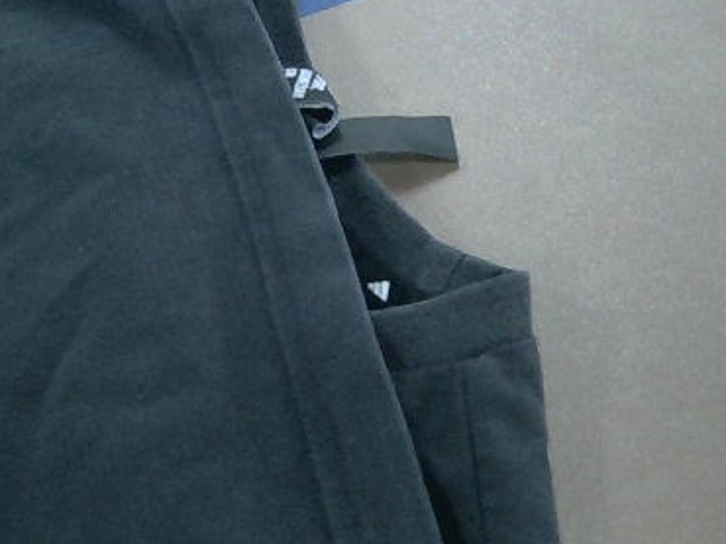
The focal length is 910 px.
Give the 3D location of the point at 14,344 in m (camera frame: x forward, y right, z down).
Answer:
(0.229, -0.090, 0.019)

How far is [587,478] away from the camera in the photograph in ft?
0.663

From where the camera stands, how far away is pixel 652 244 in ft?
0.739

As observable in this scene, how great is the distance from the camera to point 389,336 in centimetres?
20.9

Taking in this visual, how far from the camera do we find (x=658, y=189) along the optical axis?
23.2cm

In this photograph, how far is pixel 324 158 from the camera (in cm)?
23.9

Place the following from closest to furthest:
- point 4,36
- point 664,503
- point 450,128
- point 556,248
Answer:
point 664,503 < point 556,248 < point 450,128 < point 4,36

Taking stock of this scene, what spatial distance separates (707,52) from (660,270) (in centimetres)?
6.7

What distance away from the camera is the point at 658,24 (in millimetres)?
255

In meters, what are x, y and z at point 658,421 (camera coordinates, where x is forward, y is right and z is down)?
(0.205, 0.065, 0.033)

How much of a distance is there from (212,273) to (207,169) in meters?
0.031

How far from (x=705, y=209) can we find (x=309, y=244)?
0.317 ft

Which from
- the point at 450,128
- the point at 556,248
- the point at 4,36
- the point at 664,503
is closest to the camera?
the point at 664,503

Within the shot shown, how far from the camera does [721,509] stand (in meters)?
0.195

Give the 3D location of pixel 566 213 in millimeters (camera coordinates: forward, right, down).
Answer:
(233, 51, -15)

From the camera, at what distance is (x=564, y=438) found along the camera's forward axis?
20.7 cm

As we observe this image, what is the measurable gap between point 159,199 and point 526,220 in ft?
0.313

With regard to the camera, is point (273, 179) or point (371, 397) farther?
point (273, 179)

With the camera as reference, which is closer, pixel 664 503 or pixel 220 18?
pixel 664 503

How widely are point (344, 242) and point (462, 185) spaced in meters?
0.040

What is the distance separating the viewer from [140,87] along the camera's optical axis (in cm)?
25.4

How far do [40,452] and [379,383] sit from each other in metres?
0.085

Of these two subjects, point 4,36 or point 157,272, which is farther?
point 4,36
